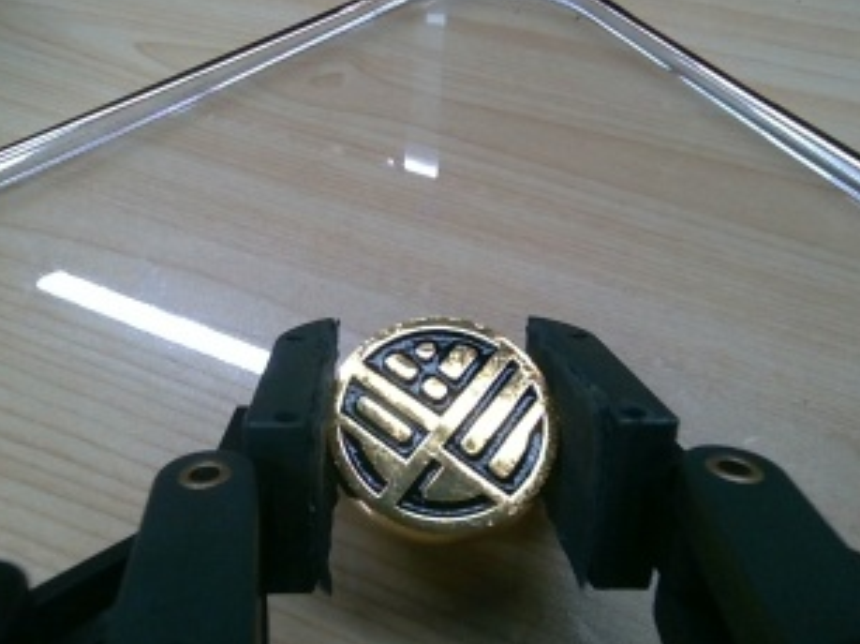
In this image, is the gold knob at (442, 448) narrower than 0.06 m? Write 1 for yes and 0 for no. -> 1
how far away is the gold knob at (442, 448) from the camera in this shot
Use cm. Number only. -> 7.9
